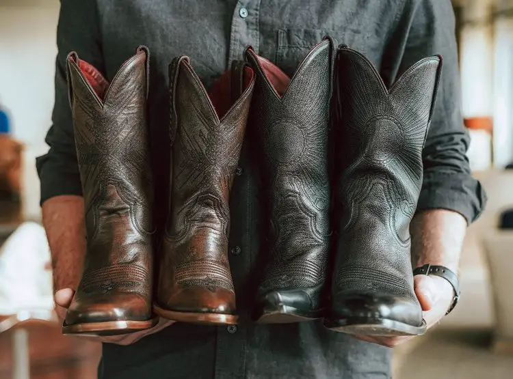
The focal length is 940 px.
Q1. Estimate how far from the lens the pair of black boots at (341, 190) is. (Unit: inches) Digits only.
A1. 44.6

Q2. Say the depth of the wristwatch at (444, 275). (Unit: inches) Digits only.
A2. 46.5

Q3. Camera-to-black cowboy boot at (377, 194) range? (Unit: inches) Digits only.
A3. 44.0

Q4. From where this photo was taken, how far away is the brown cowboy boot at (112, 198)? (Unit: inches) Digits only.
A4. 44.5

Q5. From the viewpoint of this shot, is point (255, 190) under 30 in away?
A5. No.

